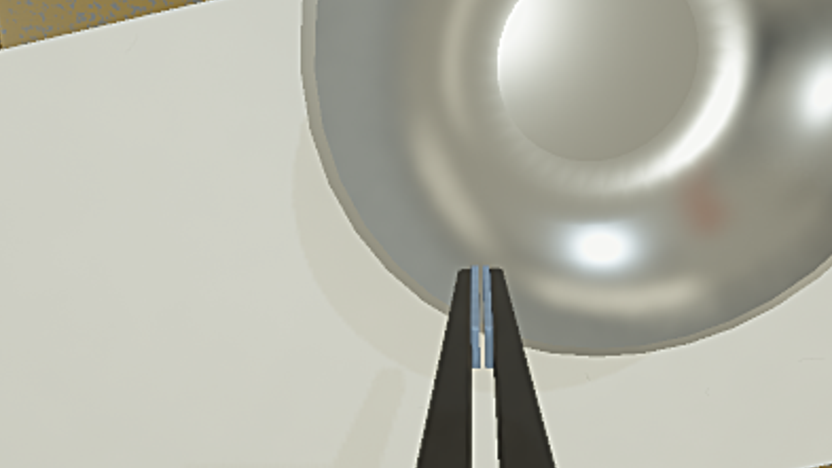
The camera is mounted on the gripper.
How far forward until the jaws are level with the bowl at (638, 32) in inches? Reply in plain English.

Along the tool axis, the bowl at (638, 32) sits beyond the tool tip by 2.5 inches.

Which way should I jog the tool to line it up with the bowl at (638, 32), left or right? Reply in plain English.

To grasp the bowl at (638, 32), the jaws have to slide right.

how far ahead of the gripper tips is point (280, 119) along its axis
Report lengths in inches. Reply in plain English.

The fingertips would come level with point (280, 119) after a forward move of 2.5 inches.

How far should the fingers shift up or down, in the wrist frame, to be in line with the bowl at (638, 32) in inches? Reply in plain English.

On the wrist cam picture, the bowl at (638, 32) is away from where the fingers aim, vertically, by 1.7 inches up.

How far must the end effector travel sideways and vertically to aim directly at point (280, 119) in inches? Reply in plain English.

You point straight at point (280, 119) after moving 2.4 inches left and 0.7 inches up.

